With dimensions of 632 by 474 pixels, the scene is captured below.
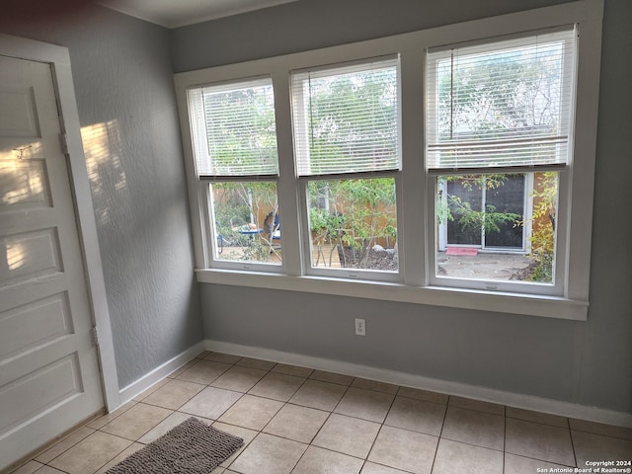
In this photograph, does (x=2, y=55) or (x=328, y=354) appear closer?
(x=2, y=55)

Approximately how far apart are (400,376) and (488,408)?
0.55 metres

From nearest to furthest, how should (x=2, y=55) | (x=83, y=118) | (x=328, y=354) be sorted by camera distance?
(x=2, y=55)
(x=83, y=118)
(x=328, y=354)

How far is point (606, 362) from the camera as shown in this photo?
7.36 feet

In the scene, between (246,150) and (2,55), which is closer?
(2,55)

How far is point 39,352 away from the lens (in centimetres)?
224

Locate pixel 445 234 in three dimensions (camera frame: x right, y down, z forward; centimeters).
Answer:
(78, -1, 252)

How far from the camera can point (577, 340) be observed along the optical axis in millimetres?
2281

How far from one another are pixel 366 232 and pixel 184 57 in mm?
1801

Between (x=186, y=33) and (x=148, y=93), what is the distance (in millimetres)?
529

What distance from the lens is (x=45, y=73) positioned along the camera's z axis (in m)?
2.22

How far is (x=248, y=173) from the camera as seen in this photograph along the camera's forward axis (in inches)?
118

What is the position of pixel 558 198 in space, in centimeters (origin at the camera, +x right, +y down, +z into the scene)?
(128, -20, 223)

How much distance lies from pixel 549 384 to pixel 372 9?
2.36 metres

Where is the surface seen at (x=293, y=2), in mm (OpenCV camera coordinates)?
(-137, -1447, 2605)

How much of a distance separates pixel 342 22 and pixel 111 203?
5.84ft

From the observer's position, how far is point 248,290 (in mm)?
3166

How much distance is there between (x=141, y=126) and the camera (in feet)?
9.14

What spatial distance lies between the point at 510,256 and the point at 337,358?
132 cm

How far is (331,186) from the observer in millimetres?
2793

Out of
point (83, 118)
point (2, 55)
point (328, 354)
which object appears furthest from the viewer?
point (328, 354)

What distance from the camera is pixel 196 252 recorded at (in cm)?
327

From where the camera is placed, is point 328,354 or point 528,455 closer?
point 528,455
